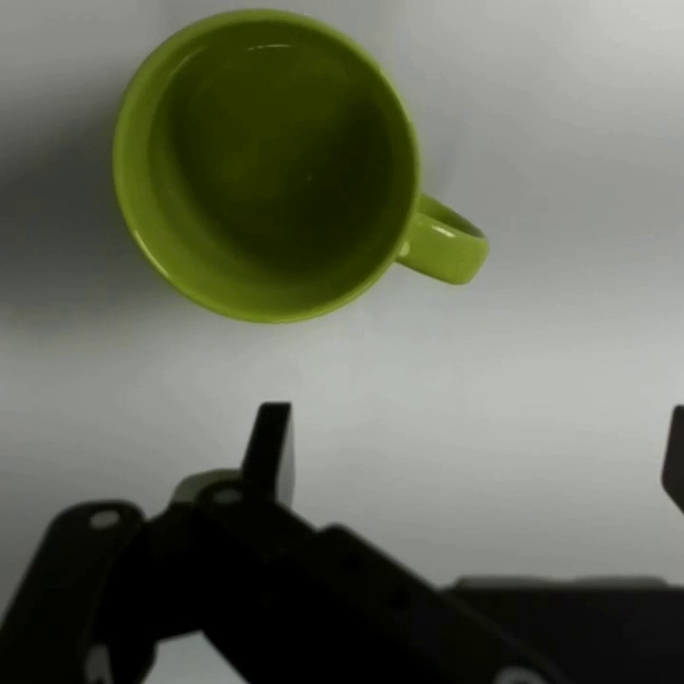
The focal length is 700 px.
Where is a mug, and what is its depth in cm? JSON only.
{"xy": [275, 161], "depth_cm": 28.0}
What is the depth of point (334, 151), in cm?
27.7
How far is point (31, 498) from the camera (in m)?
0.342
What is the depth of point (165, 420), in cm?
32.8
